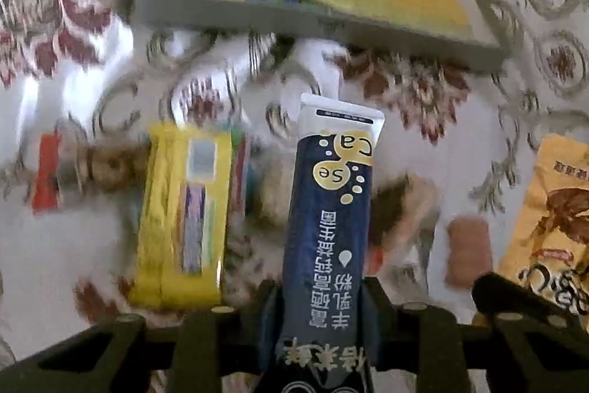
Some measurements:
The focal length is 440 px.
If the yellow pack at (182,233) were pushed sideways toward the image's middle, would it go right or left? Right.
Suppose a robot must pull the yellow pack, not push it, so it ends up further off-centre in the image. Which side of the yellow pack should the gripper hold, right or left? Left.
